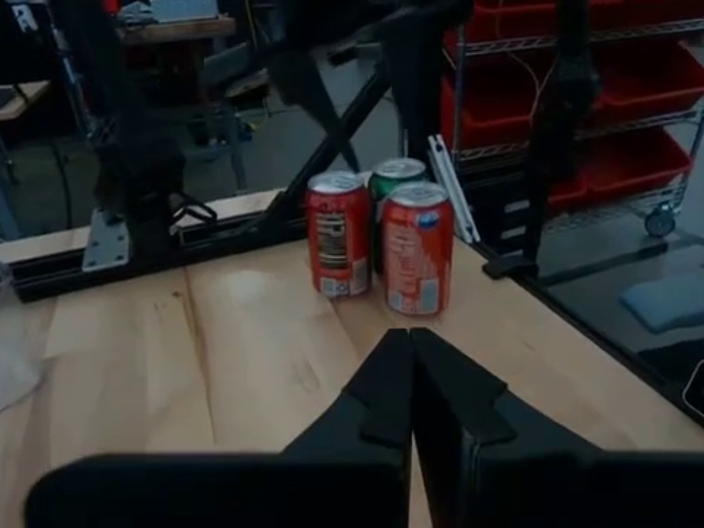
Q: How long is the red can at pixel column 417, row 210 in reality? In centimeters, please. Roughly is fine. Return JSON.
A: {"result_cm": 13}
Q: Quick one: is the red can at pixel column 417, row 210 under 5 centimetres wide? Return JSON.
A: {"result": false}
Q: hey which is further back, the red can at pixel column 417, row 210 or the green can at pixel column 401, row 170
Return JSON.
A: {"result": "green can"}
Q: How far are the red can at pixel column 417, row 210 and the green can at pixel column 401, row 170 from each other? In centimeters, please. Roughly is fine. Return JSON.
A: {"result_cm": 8}
